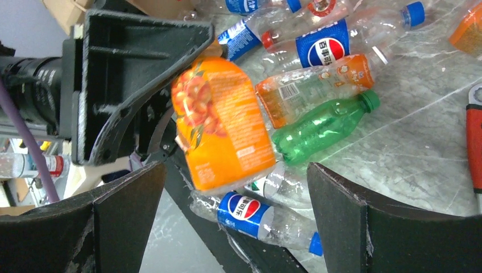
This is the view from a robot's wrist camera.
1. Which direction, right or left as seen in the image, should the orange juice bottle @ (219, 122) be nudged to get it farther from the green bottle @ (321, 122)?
Left
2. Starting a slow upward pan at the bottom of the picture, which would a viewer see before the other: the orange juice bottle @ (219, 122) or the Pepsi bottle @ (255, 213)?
The Pepsi bottle
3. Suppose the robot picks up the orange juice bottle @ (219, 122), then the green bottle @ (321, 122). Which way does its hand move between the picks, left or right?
Right
